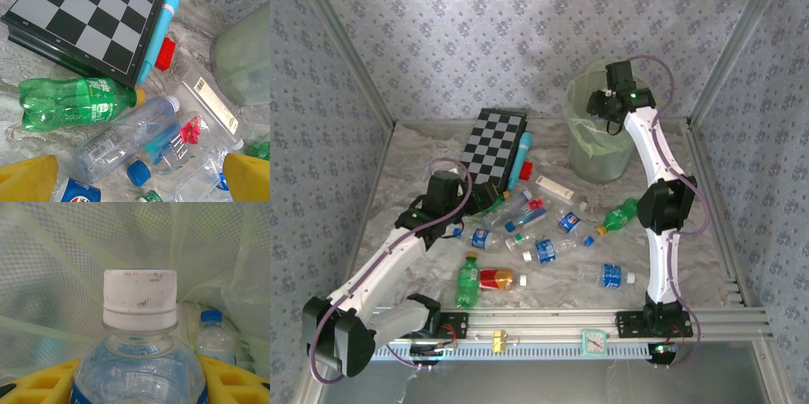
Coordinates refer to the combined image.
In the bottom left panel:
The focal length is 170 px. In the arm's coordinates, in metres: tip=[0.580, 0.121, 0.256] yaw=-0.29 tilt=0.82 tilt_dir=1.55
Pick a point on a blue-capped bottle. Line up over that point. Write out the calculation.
Blue-capped bottle: pixel (215, 336)
Spot straight below the gripper: (137, 365)
Gap right in the image ≈ 0.073 m
Gap up in the image ≈ 0.036 m
Image right, in the arm's axes = (cos(yaw), sin(yaw)) = (cos(-0.29), sin(-0.29)) = (0.958, -0.286)
Image up, in the arm's axes = (-sin(yaw), cos(yaw)) = (0.286, 0.958)
Move = gap right * image right + gap up * image up = 0.073 * (0.958, -0.286) + 0.036 * (0.286, 0.958) = (0.080, 0.014) m
New position = tip + move = (0.580, 0.121) + (0.080, 0.014) = (0.660, 0.135) m
Length of the move = sqrt(0.080^2 + 0.014^2) = 0.081 m
Lined up before the move (within 0.02 m)? 0.081 >= 0.02, so no
